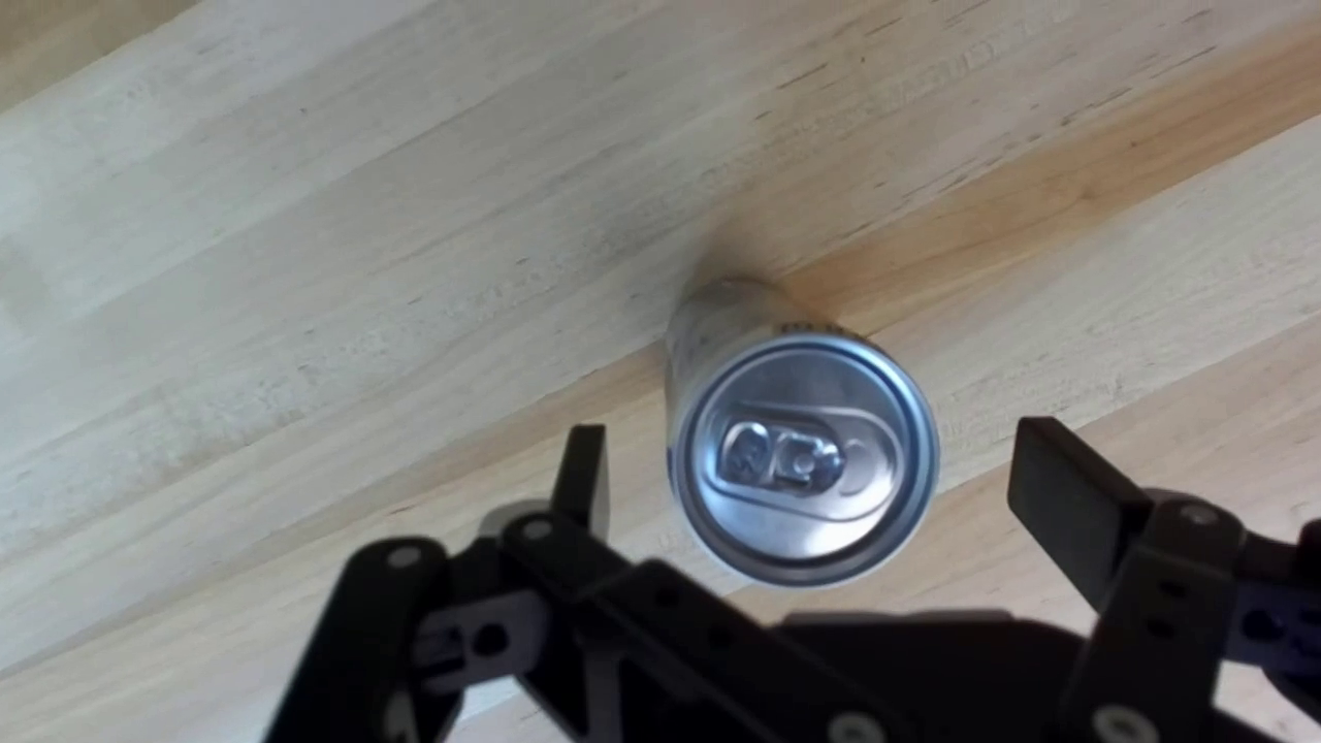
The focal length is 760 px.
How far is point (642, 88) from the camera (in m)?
0.26
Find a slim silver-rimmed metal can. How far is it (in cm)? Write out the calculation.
Location: (805, 445)
Edges: (718, 558), (847, 330)
Apparent size = √((847 − 718)² + (558 − 330)²) = 262 px
Physical size ≈ 5.3 cm
Distance from the camera = focal length × physical size ÷ apparent size = 760 × 5.3 ÷ 262 = 15.4 cm
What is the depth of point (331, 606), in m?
0.10
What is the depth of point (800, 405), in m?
0.15
